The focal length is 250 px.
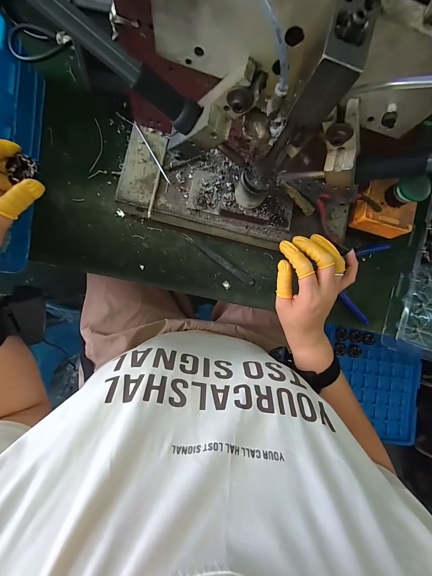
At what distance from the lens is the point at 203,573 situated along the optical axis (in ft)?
0.466

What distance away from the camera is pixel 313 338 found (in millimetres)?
336

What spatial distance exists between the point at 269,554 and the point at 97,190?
0.406 m

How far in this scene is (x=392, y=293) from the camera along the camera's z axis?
39.1 cm

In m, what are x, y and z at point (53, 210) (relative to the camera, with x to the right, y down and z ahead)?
(-0.219, -0.104, 0.338)

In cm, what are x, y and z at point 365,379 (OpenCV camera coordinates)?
(40.0, 24.4, 67.4)

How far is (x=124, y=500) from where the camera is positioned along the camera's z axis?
0.548ft

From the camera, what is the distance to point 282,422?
9.24 inches

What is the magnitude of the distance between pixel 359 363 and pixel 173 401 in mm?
612

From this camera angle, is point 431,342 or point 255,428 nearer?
point 255,428

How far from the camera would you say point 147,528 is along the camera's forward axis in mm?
156

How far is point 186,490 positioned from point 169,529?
23 mm

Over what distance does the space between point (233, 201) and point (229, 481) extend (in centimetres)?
26.3

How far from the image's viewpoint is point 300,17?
128mm

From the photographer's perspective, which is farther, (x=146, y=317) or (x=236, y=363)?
(x=146, y=317)

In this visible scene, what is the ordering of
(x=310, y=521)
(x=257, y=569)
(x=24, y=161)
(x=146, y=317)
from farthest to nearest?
1. (x=146, y=317)
2. (x=24, y=161)
3. (x=310, y=521)
4. (x=257, y=569)

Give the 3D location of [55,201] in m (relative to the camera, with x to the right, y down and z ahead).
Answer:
(-0.216, -0.117, 0.339)

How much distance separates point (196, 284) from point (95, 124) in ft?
0.863

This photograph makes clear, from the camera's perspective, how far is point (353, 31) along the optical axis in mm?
111

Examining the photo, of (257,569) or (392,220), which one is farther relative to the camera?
(392,220)

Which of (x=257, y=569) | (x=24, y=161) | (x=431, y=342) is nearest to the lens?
(x=257, y=569)

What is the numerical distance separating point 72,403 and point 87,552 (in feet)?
0.371

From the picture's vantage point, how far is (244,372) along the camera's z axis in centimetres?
28.2
